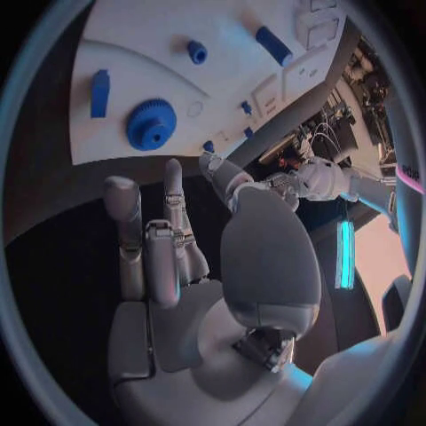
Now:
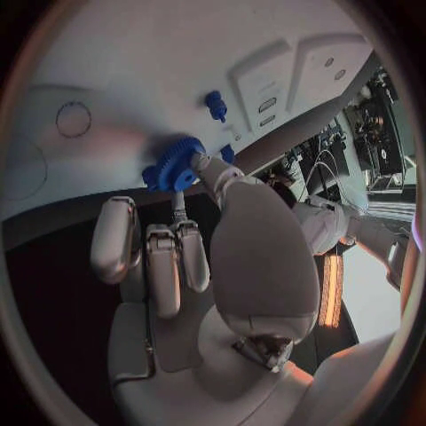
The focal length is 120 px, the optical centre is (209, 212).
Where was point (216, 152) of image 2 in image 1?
[241, 132]
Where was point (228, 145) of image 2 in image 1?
[249, 128]
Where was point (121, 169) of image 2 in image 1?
[196, 140]
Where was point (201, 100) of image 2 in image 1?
[239, 105]
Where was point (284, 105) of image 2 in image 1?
[280, 99]
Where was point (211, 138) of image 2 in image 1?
[240, 123]
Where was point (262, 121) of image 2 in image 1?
[268, 110]
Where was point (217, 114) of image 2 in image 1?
[247, 111]
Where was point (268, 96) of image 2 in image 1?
[270, 98]
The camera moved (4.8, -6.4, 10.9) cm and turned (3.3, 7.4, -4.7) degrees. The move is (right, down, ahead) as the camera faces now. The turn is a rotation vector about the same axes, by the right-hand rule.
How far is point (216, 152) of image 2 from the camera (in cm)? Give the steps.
Same point in image 1: (241, 132)
Lens distortion: too large to triangulate
Depth by eye ≈ 18.8 cm
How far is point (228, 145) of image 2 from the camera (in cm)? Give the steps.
Same point in image 1: (249, 128)
Lens distortion: too large to triangulate
Depth by eye ≈ 17.9 cm
